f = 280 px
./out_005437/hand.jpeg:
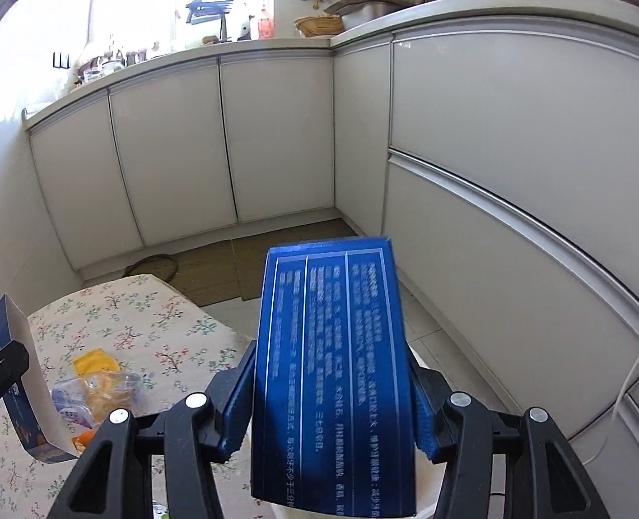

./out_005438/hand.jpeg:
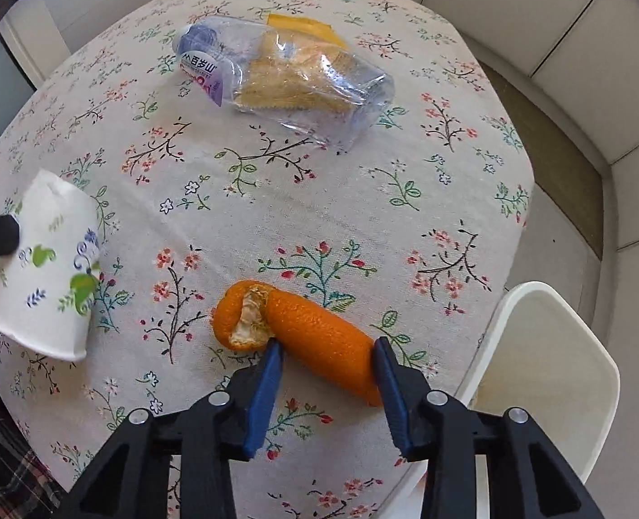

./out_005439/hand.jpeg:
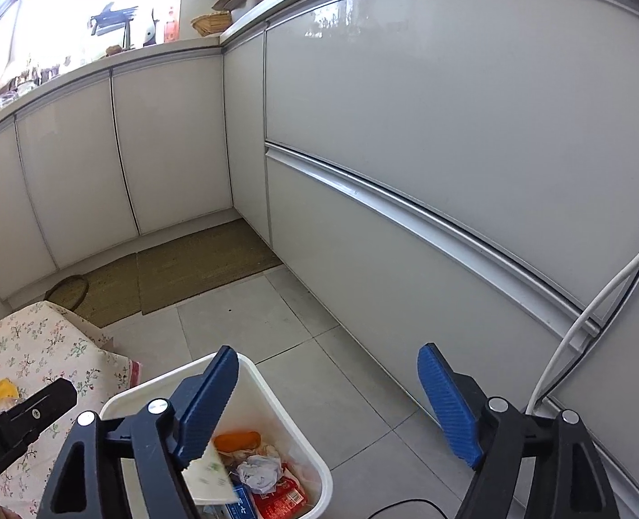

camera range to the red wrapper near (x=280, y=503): 298mm
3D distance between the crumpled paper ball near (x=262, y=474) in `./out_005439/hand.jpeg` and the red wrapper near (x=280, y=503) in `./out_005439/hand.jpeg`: 59mm
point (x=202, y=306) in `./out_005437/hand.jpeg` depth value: 813mm
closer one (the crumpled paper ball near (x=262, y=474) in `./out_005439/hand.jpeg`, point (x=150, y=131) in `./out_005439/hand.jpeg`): The crumpled paper ball near (x=262, y=474) in `./out_005439/hand.jpeg`
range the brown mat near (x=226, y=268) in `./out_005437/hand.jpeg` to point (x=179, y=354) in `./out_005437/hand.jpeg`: 649mm
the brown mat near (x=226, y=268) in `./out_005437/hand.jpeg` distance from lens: 968mm
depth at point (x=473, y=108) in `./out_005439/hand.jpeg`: 214mm
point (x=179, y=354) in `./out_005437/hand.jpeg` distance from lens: 342mm
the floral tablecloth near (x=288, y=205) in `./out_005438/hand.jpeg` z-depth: 150mm
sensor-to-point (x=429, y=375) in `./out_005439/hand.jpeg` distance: 95mm
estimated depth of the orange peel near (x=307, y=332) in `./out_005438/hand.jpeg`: 112mm
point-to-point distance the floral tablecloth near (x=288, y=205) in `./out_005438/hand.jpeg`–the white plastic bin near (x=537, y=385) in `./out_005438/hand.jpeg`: 290mm
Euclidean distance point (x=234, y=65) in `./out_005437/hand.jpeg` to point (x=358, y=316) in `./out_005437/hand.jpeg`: 989mm
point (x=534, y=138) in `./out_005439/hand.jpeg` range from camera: 172mm
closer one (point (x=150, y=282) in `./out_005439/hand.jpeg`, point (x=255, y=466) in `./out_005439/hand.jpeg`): Point (x=255, y=466) in `./out_005439/hand.jpeg`
